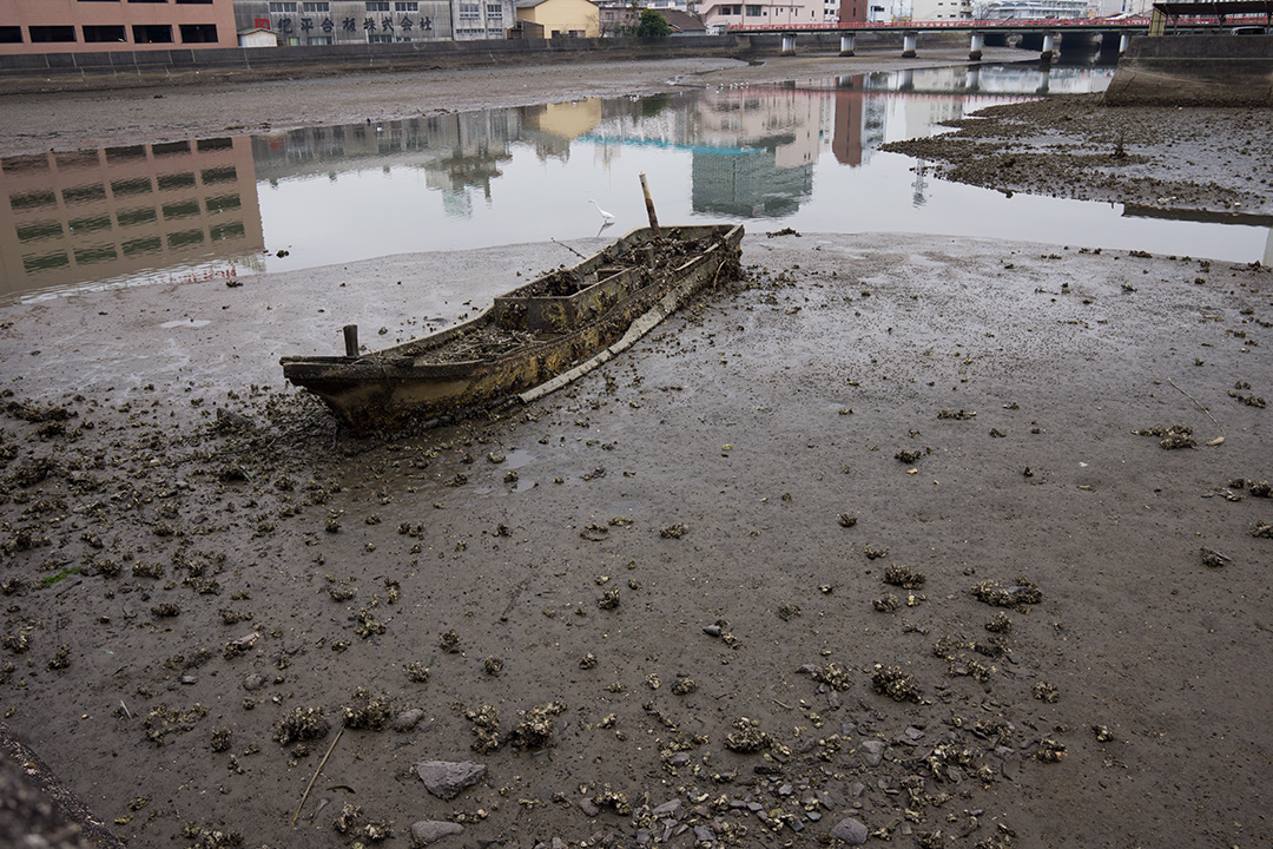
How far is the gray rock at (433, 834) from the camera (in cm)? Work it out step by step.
Endpoints: (411, 834), (463, 830)
Real size ≈ 24.7 cm
Apparent size = √((463 − 411)² + (834 − 830)²) = 52 px
Focal length ≈ 860 px
Distance from the camera = focal length × real size ÷ apparent size = 860 × 24.7 ÷ 52 = 408.5 cm
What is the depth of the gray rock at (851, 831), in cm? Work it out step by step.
Endpoints: (830, 831), (868, 831)
Real size ≈ 17.6 cm
Apparent size = 868 − 830 = 38 px
Distance from the camera = focal length × real size ÷ apparent size = 860 × 17.6 ÷ 38 = 398.3 cm
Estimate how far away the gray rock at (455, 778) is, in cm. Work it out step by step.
Endpoints: (415, 770), (486, 770)
Real size ≈ 35.8 cm
Apparent size = 486 − 415 = 71 px
Distance from the camera = focal length × real size ÷ apparent size = 860 × 35.8 ÷ 71 = 433.6 cm
